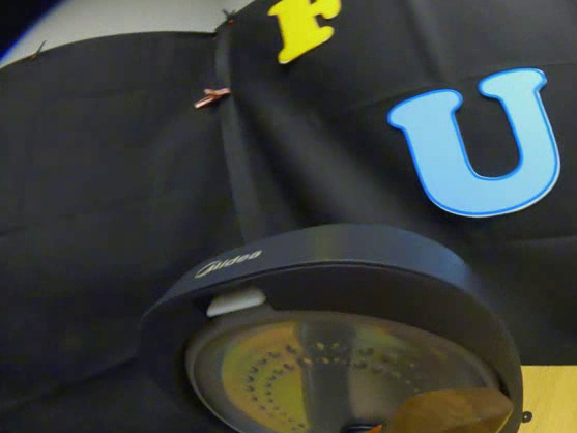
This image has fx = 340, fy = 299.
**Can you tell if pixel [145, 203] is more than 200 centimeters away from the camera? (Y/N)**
N

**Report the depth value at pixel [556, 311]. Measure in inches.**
roughly 17 inches

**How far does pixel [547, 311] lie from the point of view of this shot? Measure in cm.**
roughly 43 centimeters

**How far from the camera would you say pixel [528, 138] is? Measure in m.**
roughly 0.47 meters

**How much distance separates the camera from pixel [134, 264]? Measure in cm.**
roughly 94 centimeters

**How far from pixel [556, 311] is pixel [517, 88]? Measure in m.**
roughly 0.49 meters

